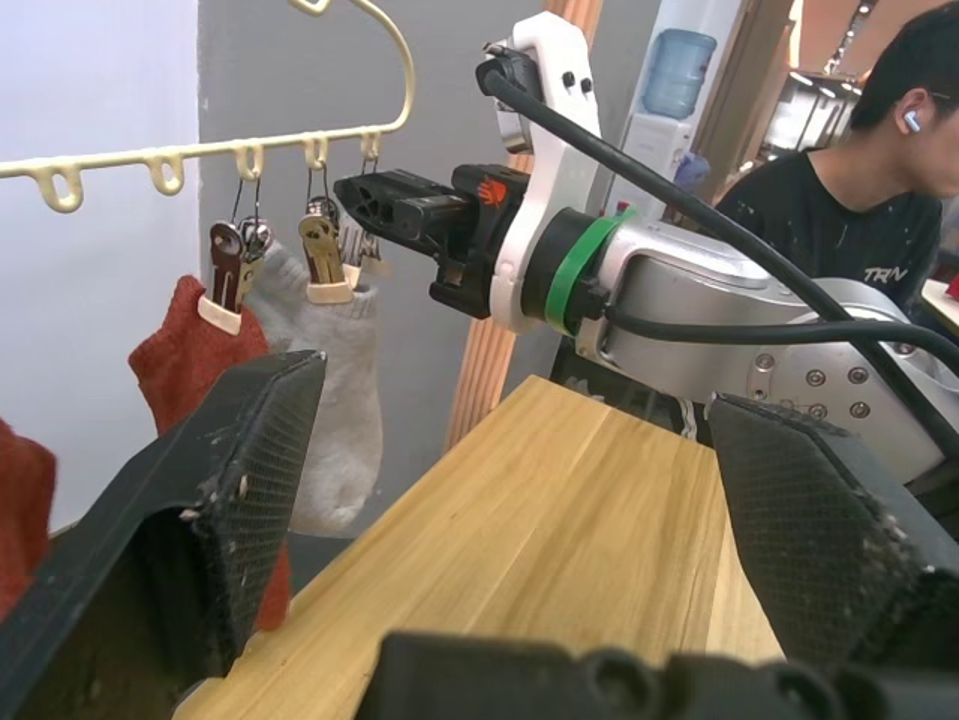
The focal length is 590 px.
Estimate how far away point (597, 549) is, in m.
0.482
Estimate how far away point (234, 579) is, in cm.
6.7
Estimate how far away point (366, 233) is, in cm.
25.1
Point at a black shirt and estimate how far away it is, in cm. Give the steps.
Location: (884, 246)
Edges: (733, 187), (933, 259)
Span in the image = sqrt((933 - 733)^2 + (259 - 187)^2) = 213 px
True span ≈ 33.8 cm
Depth = focal length * true span / span in the image = 590 * 33.8 / 213 = 93.6 cm
